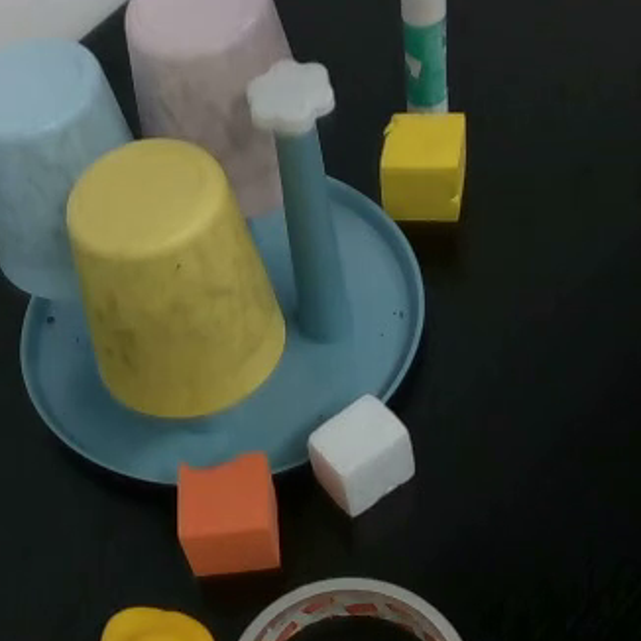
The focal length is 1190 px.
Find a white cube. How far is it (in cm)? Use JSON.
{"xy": [362, 447], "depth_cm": 49.9}
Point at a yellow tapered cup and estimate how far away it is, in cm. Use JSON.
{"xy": [187, 327], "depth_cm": 46.3}
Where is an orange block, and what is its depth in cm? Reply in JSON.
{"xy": [227, 504], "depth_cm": 48.8}
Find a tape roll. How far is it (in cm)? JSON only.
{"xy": [319, 602], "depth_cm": 47.8}
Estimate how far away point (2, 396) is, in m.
0.577
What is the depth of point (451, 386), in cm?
54.3
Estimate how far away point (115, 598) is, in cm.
50.1
